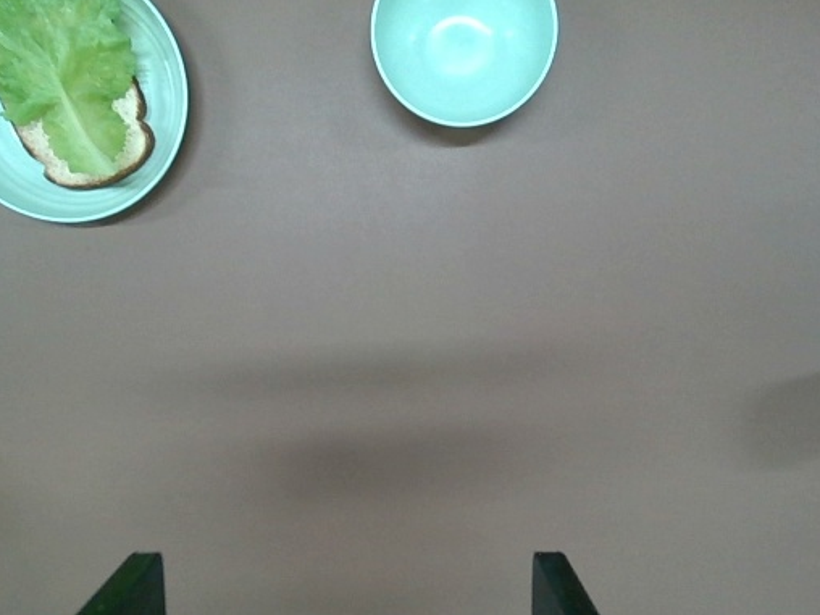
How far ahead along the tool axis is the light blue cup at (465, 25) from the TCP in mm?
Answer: The light blue cup at (465, 25) is 349 millimetres ahead.
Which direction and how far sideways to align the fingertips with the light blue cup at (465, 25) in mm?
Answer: Maybe 70 millimetres right.
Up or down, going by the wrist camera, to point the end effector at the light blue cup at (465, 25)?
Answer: Shift up, then it points at the light blue cup at (465, 25).
